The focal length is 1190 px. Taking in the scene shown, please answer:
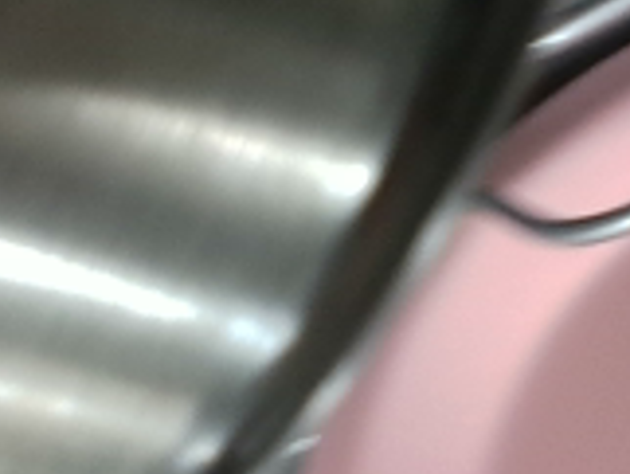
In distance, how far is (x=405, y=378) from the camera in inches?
7.46

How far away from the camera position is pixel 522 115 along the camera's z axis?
0.669 ft

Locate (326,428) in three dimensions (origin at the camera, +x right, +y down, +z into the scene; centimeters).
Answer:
(0.2, 3.0, 19.1)

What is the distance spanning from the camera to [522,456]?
185mm

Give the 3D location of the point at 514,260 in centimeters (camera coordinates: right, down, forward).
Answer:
(3.2, 0.4, 19.1)

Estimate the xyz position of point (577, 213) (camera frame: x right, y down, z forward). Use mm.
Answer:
(42, -4, 190)

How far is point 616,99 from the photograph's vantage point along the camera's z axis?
7.48 inches

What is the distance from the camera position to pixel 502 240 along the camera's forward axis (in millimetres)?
191

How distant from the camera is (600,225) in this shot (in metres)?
0.165

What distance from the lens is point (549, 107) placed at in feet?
0.654

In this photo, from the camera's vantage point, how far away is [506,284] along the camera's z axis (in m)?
0.191

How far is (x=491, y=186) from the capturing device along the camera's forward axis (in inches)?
7.63
